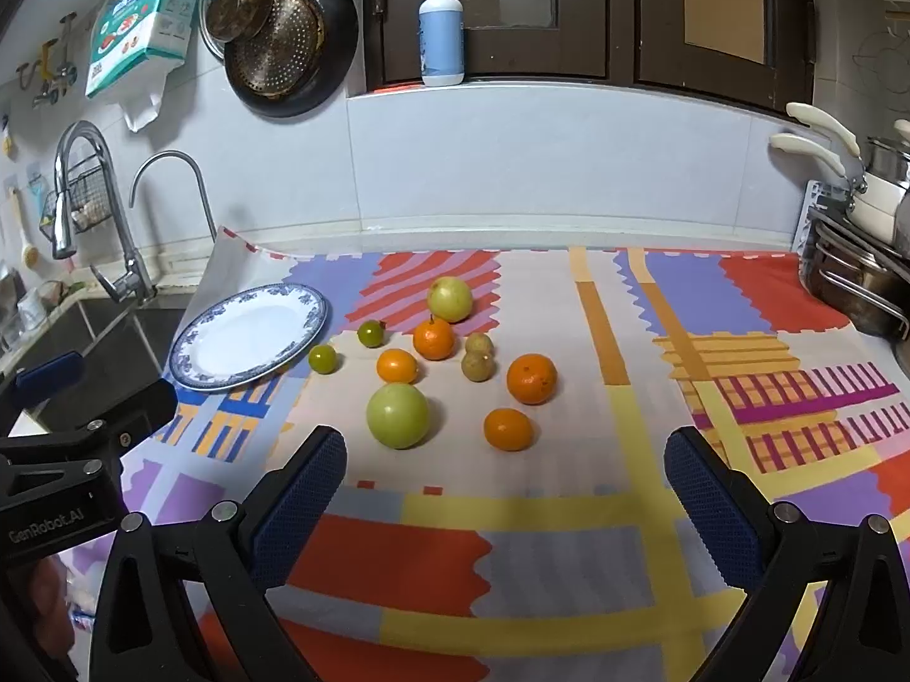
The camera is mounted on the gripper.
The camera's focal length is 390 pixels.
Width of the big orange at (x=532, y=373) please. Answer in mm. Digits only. 40
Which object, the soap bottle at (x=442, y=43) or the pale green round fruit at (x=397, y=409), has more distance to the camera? soap bottle
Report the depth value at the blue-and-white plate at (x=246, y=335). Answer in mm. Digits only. 397
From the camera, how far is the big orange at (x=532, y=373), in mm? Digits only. 306
